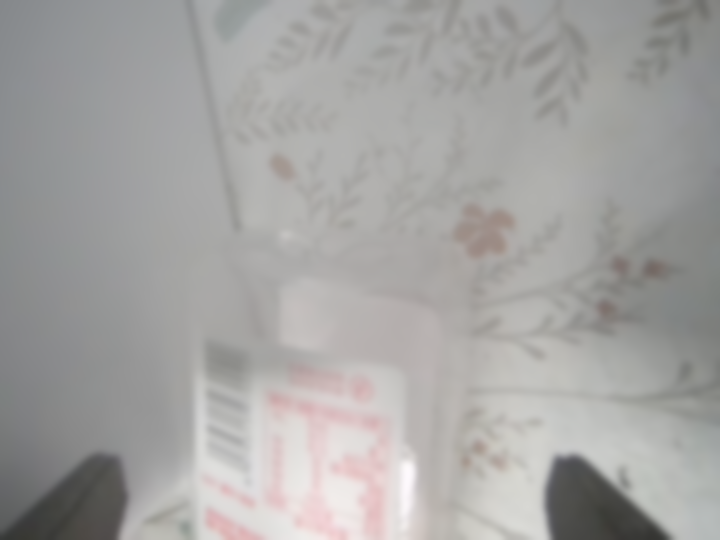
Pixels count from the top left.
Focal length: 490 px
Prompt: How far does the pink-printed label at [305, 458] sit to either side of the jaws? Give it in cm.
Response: 0.5 centimetres left

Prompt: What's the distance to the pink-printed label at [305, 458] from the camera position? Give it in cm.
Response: 10.3 centimetres

